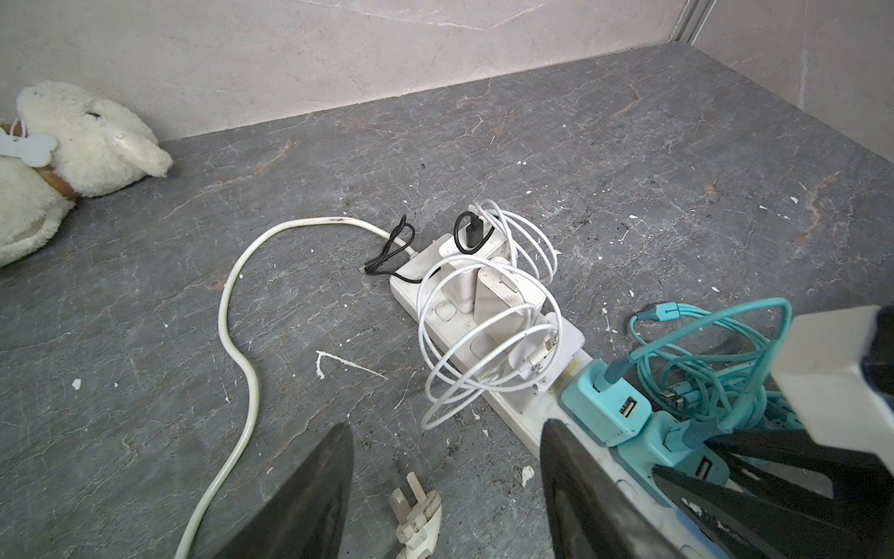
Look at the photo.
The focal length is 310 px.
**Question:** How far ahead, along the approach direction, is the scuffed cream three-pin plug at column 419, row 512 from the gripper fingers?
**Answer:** approx. 5.0 centimeters

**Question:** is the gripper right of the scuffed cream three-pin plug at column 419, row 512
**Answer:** yes

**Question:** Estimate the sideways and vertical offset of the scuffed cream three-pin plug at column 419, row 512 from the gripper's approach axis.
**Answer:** 1.6 centimeters to the left and 13.2 centimeters down

